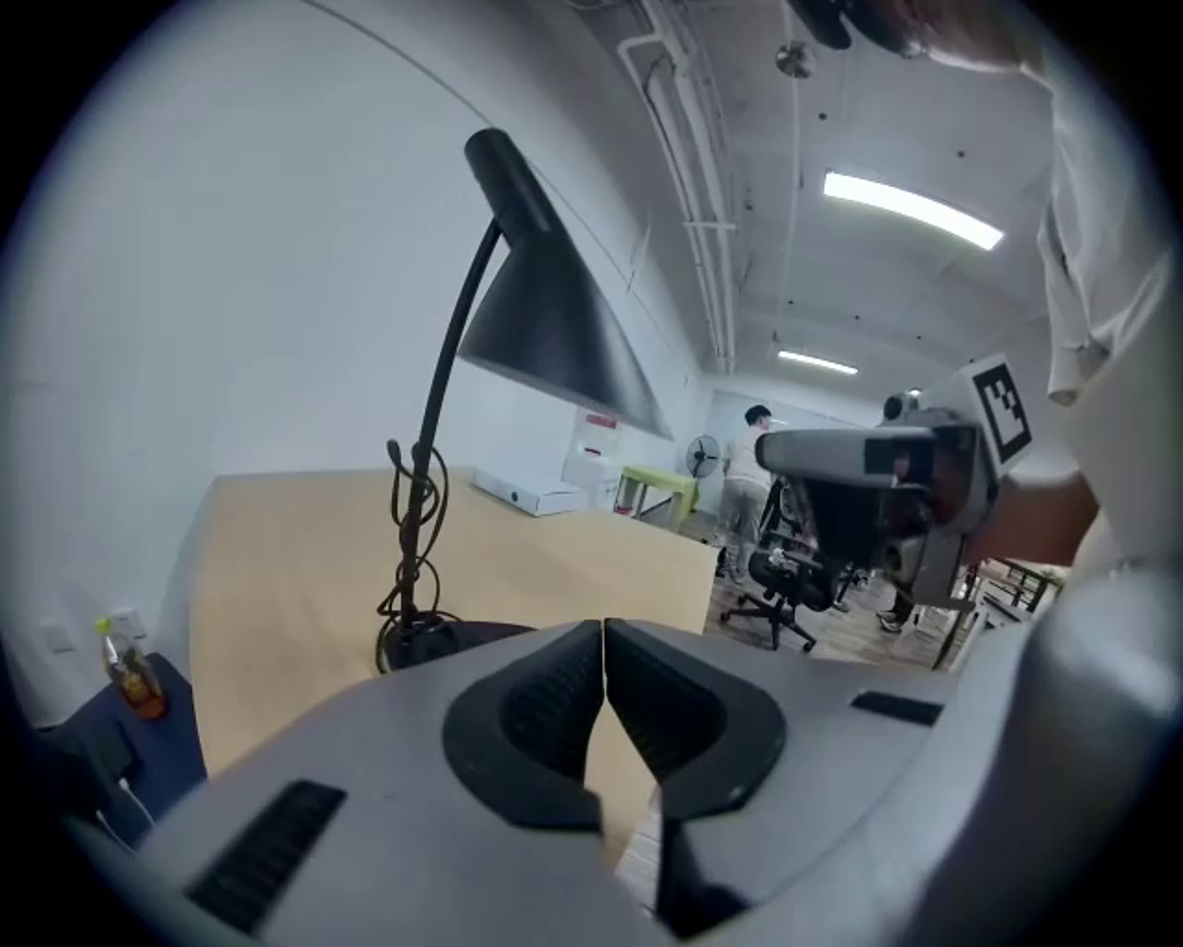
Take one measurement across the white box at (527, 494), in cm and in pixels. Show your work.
Real size ≈ 35.7 cm
Opposite edges: (475, 485), (584, 505)
Size in the image = √((584 - 475)² + (505 - 485)²) = 111 px
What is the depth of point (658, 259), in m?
2.113
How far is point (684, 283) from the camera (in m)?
2.834
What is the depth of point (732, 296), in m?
2.401
